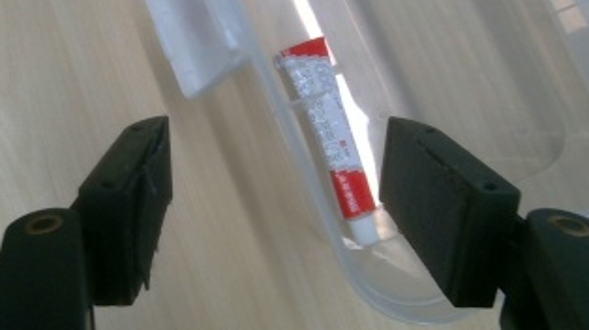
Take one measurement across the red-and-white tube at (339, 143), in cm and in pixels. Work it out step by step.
Physical size: about 12.3 cm
Endpoints: (298, 46), (376, 228)
Size in the image = sqrt((376 - 298)^2 + (228 - 46)^2) = 198 px
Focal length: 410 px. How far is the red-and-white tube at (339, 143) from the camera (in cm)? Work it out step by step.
Distance from the camera = focal length * physical size / size in the image = 410 * 12.3 / 198 = 25.5 cm
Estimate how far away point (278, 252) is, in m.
0.257
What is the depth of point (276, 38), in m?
0.270
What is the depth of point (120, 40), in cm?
27.1
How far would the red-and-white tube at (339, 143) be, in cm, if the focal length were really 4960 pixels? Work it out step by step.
Distance from the camera = focal length * physical size / size in the image = 4960 * 12.3 / 198 = 308.1 cm
